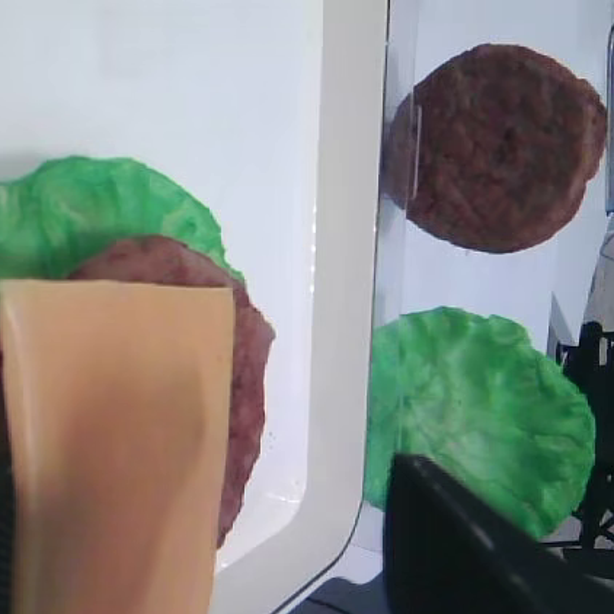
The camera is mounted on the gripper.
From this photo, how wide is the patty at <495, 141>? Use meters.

Roughly 0.081 m

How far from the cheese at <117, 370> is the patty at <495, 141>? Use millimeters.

Roughly 238 mm

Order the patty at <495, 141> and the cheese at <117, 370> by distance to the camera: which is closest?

The cheese

